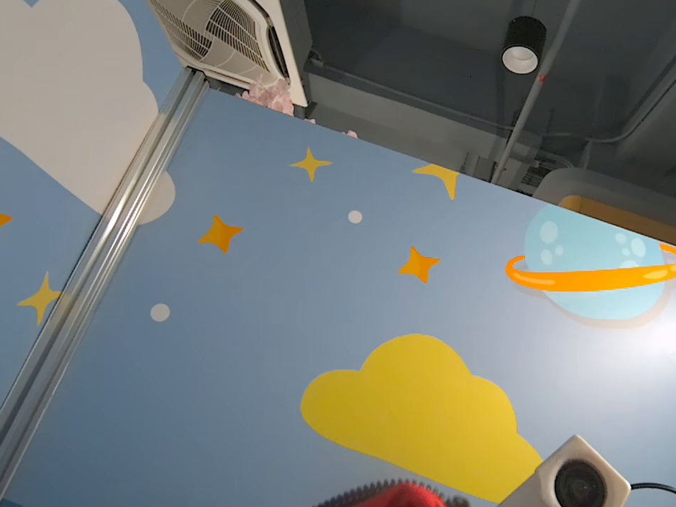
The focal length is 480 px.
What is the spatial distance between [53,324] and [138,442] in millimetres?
183

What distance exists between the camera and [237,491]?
65.5 centimetres

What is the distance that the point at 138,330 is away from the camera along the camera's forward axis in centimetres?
72.7

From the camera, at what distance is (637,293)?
658mm

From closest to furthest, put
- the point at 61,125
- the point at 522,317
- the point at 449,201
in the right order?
the point at 61,125 < the point at 522,317 < the point at 449,201

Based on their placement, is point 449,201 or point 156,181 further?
point 156,181

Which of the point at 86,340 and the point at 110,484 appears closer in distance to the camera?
the point at 110,484

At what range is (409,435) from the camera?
2.121 feet

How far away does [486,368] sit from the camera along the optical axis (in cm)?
65.7

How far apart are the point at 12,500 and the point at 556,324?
742 millimetres

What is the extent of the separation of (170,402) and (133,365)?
71mm

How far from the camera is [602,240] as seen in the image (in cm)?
68.7

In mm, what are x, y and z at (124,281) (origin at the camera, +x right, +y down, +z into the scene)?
(-290, 37, 748)

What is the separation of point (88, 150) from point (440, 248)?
479 mm

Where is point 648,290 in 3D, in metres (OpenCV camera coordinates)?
(0.482, 0.057, 0.657)

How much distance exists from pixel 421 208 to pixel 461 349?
0.210m

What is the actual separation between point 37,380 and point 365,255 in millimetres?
443

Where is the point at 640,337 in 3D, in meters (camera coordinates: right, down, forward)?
(0.456, 0.121, 0.641)

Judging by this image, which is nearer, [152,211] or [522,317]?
[522,317]

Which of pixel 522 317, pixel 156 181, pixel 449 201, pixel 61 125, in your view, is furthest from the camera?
pixel 156 181

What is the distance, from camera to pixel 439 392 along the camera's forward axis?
0.656 meters

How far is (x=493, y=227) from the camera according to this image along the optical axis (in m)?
0.710

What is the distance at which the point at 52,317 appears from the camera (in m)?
0.711
